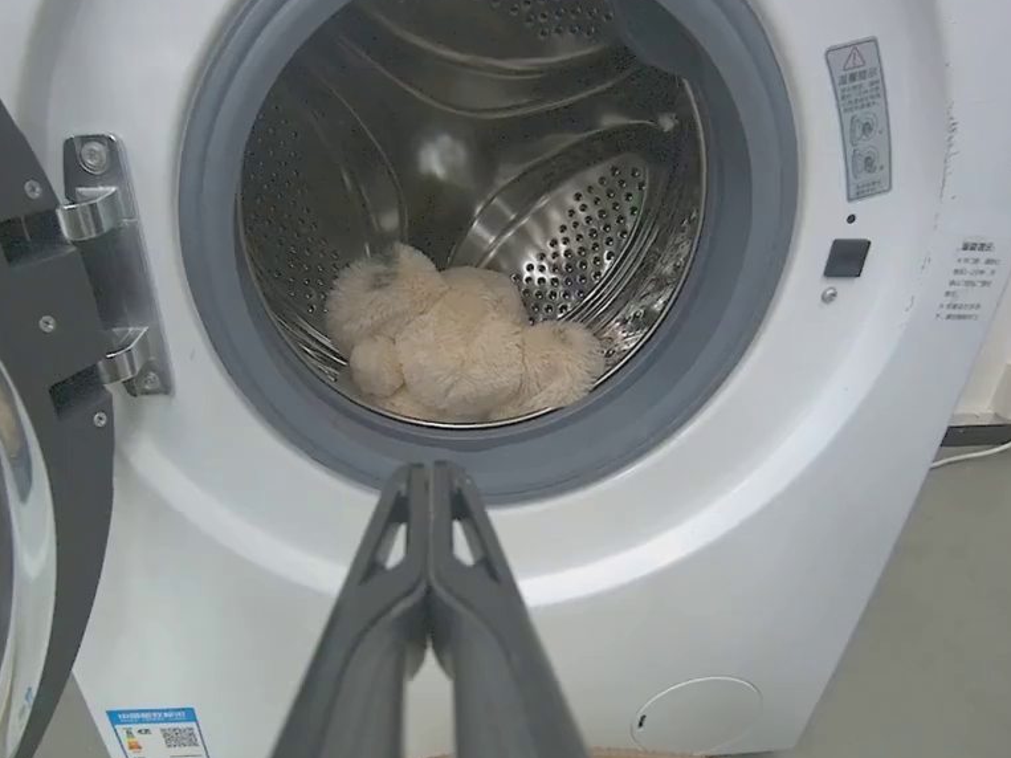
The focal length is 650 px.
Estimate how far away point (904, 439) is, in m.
0.416
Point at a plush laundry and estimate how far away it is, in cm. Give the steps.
Location: (457, 341)
Endpoints: (325, 308), (591, 385)
Apparent span = sqrt((591 - 325)**2 + (385 - 308)**2) = 277 px
True span ~ 20.8 cm
Distance = focal length * true span / apparent span = 650 * 20.8 / 277 = 48.8 cm
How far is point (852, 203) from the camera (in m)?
0.357
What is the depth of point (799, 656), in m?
0.523
